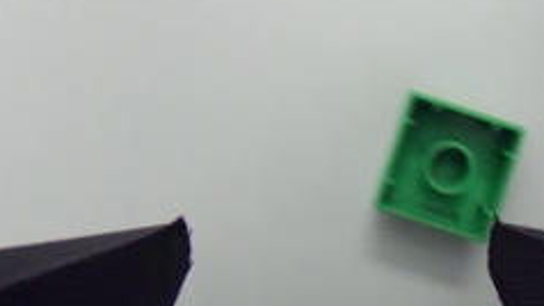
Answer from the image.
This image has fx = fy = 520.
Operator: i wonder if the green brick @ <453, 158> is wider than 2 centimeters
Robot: yes
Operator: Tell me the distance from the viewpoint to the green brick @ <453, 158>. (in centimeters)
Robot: around 14.7 centimeters
